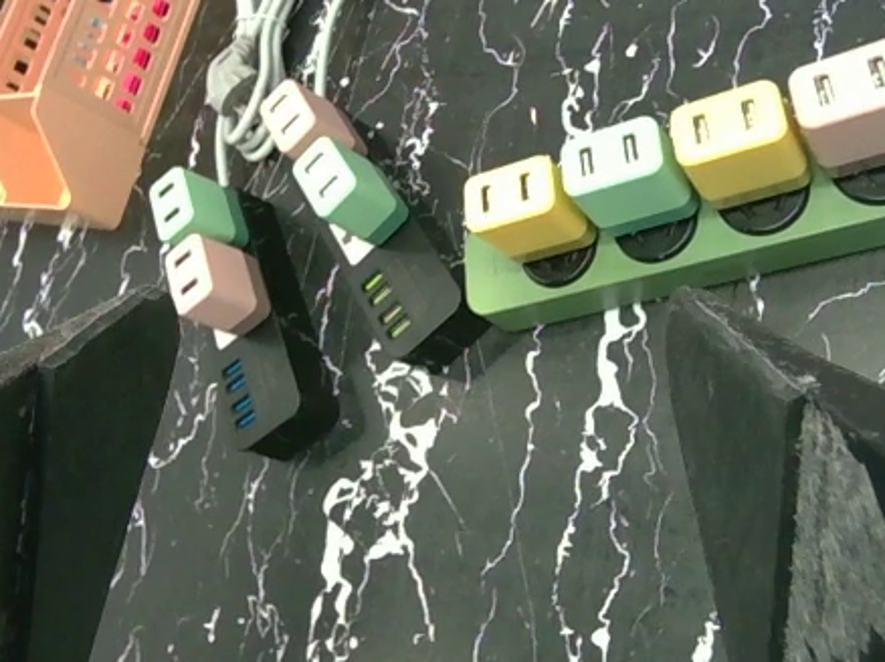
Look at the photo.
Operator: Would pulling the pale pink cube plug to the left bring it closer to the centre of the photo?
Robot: Yes.
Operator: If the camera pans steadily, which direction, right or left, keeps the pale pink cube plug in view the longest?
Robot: Right.
